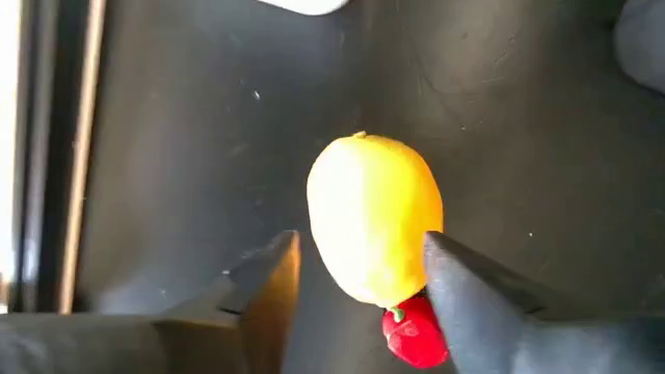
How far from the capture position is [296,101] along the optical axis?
0.163 metres

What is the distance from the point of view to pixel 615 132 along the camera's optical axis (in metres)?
0.147

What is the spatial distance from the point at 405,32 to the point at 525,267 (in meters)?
0.128

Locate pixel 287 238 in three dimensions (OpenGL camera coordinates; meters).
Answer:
(-0.014, -0.014, -0.099)

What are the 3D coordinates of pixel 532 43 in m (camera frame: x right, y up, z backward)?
(0.084, 0.063, -0.142)

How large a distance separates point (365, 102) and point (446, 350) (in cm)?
12.4

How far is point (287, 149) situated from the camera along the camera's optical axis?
170 mm

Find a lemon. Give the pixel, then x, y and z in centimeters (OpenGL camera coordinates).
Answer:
(375, 217), at (1.4, -0.9, -11.6)

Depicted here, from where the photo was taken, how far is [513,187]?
15.9 cm

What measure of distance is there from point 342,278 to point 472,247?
8.1cm

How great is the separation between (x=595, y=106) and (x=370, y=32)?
10.4cm

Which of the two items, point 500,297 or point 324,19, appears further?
point 324,19

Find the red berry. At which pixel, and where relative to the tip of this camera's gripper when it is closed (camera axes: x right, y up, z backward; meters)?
(413, 332), offset (0.027, -0.049, -0.049)

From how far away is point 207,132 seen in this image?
0.568 feet

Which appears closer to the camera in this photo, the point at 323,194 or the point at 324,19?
the point at 323,194

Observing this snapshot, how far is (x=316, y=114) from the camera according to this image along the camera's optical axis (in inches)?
6.42

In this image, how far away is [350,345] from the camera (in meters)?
0.195

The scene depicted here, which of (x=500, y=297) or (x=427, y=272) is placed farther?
(x=427, y=272)

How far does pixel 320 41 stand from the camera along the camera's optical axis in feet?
0.505
